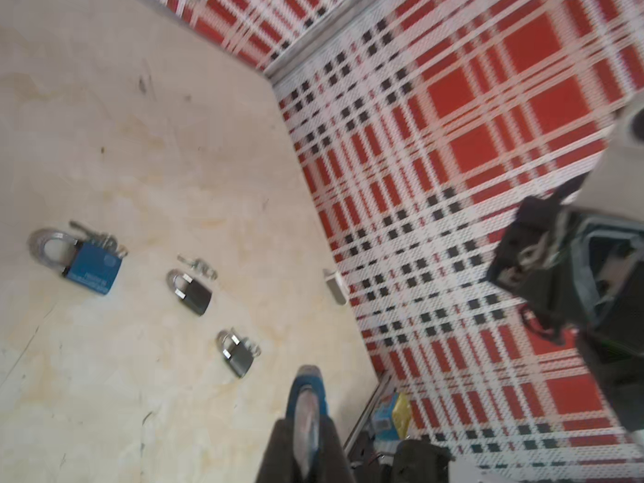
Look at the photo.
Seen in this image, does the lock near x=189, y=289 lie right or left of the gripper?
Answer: left
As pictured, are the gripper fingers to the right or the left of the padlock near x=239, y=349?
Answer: right
